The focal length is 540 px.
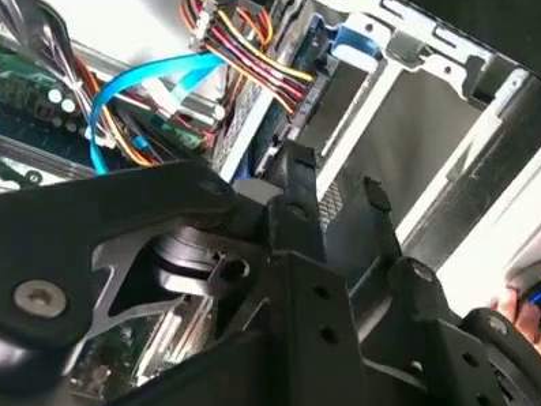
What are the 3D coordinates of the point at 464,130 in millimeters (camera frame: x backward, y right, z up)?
(-257, 93, 35)

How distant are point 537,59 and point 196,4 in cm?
12.9

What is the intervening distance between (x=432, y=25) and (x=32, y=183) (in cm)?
31.1

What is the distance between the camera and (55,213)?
8.4 centimetres

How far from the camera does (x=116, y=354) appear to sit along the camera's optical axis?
1.596ft

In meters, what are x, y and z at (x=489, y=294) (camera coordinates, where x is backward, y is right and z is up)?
(-0.491, 0.204, -0.086)

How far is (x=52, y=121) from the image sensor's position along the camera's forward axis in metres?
0.358

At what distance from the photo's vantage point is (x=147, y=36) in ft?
1.167

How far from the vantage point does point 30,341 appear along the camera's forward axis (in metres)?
0.064

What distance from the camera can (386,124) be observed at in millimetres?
354

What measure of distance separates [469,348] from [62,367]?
0.218 ft

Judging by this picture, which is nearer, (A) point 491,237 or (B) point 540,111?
(B) point 540,111

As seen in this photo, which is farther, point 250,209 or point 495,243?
point 495,243

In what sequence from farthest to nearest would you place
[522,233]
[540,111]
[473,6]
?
[522,233] → [540,111] → [473,6]

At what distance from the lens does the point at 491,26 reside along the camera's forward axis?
0.183 meters

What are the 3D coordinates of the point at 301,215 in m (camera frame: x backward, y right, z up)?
(-0.123, 0.007, -0.003)

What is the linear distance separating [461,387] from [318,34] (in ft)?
0.522

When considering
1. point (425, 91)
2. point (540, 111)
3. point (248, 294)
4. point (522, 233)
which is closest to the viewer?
point (248, 294)

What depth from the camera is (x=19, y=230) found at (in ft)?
0.256

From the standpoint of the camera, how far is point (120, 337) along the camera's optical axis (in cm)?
47.8

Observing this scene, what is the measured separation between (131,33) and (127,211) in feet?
0.961

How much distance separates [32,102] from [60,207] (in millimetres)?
307

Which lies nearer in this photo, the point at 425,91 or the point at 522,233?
the point at 425,91
